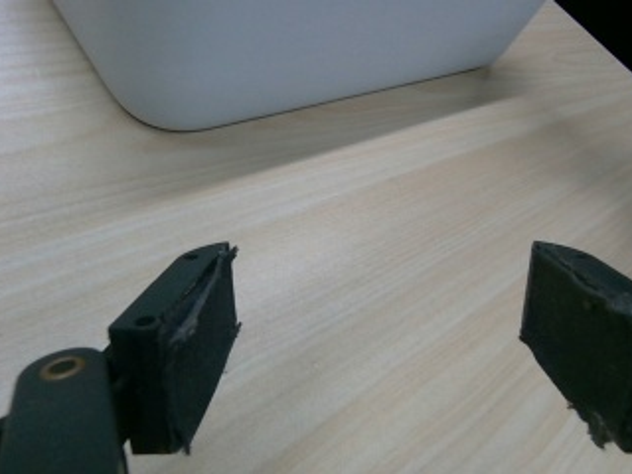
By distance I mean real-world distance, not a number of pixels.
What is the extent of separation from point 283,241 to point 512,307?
12.0 cm

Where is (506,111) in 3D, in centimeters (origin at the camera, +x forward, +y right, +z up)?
(31.4, 14.4, 9.5)

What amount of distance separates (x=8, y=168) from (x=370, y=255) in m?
0.146

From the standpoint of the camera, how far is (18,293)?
144 mm

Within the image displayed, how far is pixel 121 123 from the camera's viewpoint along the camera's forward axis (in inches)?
7.59

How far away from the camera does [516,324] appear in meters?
0.204

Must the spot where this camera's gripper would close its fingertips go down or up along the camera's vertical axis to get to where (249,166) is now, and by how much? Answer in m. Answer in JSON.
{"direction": "up", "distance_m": 0.040}

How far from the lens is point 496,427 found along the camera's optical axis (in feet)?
0.560

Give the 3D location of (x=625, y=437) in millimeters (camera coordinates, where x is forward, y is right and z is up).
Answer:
(65, 50, -32)

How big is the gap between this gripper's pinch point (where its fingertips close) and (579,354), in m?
0.050

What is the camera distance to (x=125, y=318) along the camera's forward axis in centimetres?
6.9

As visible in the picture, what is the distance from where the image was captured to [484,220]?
23.8 centimetres

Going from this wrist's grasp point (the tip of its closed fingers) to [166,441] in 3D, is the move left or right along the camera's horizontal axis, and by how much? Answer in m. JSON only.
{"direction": "left", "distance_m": 0.042}

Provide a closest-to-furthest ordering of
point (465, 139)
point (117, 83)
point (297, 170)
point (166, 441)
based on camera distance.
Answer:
point (166, 441), point (117, 83), point (297, 170), point (465, 139)

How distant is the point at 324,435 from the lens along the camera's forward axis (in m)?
0.149

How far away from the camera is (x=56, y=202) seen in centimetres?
16.4

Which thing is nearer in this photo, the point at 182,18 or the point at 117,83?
the point at 182,18

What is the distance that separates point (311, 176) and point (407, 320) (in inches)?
3.28

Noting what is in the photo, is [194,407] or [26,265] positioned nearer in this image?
[194,407]

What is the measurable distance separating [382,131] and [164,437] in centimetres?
21.3

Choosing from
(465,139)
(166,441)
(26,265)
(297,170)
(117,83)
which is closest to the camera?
(166,441)

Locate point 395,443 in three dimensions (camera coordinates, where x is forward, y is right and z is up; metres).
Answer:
(0.155, 0.029, -0.076)

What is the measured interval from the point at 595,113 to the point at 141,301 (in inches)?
16.79

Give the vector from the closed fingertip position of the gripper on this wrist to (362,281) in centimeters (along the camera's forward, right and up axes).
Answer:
(7.6, 0.3, -1.2)

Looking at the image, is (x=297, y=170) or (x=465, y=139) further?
(x=465, y=139)

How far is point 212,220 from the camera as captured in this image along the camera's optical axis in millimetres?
181

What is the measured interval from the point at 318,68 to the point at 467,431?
17.3 cm
